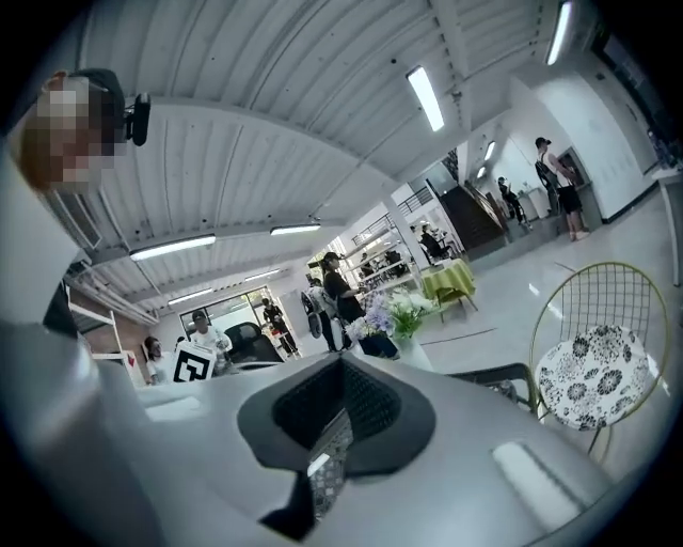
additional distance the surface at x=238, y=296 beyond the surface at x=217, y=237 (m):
3.06
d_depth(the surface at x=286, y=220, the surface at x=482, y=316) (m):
1.74
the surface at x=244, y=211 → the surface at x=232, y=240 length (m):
0.90
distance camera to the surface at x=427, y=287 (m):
2.01
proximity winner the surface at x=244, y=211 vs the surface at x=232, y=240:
surface at x=244, y=211
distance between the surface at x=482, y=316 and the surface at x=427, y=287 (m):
0.80
